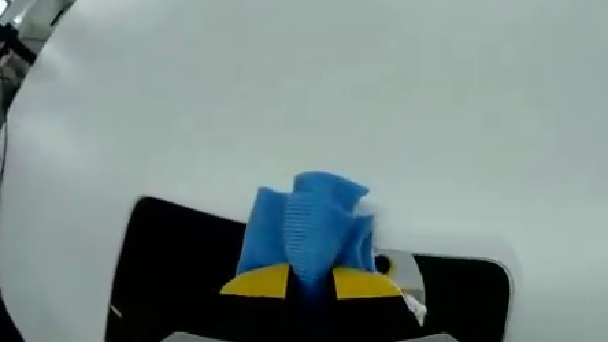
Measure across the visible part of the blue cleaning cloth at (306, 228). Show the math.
Real size ≈ 5.5 cm
Edge pixels: (251, 215), (372, 244)
Size in the image = √((372 − 251)² + (244 − 215)²) = 124 px
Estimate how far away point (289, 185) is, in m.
0.160
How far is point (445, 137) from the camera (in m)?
0.146
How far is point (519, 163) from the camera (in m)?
0.126
